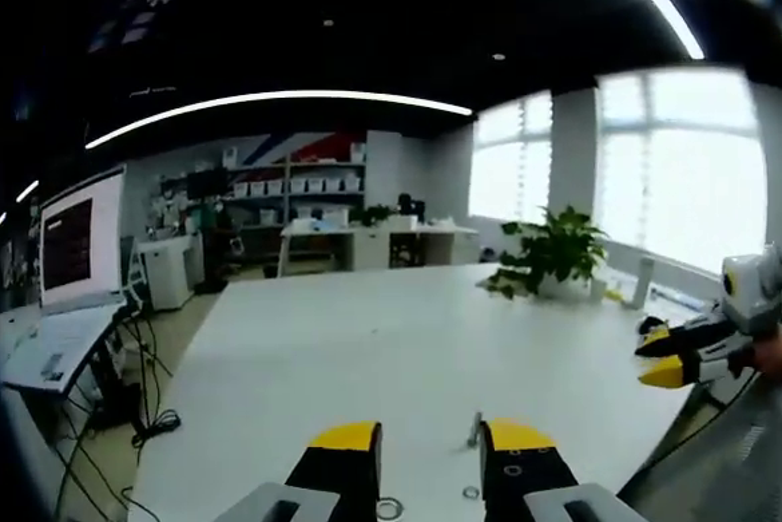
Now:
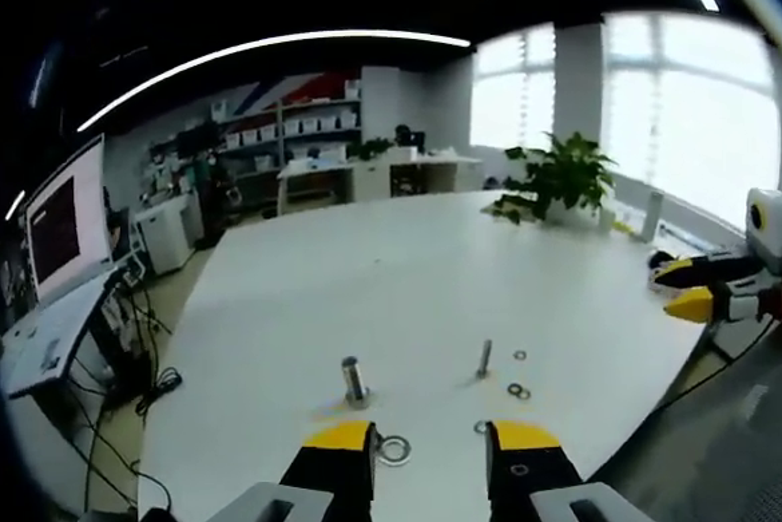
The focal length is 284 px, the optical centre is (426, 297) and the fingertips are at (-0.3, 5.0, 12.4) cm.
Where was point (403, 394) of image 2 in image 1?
[397, 458]
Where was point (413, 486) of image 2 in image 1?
out of view
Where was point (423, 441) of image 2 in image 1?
[416, 501]
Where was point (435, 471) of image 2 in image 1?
out of view
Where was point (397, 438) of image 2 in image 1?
[391, 499]
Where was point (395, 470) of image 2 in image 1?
out of view
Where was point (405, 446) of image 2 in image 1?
[398, 507]
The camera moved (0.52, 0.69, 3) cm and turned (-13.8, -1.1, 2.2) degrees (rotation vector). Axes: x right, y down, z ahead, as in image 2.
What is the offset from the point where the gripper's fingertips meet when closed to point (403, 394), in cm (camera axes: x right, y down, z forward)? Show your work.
Same point in image 1: (397, 458)
Lens distortion: too large to triangulate
Estimated depth ≈ 33.3 cm
Right of the camera ≈ -2.9 cm
Down from the camera ≈ 11.9 cm
From the fingertips = (right, down, depth) - fingertips = (-2.9, 11.9, 33.3) - (-0.3, 5.0, 12.4) = (-2.6, 6.9, 20.9) cm
If I closed now, would that point be between the fingertips? no
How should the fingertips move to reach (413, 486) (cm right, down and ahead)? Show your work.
Same point in image 1: out of view, so can't triangulate
Estimated depth ≈ 23.2 cm
Right of the camera ≈ -1.2 cm
Down from the camera ≈ 18.5 cm
From the fingertips = (right, down, depth) - fingertips = (-1.2, 18.5, 23.2) - (-0.3, 5.0, 12.4) = (-0.9, 13.5, 10.8) cm
If I closed now, would that point be between the fingertips? no
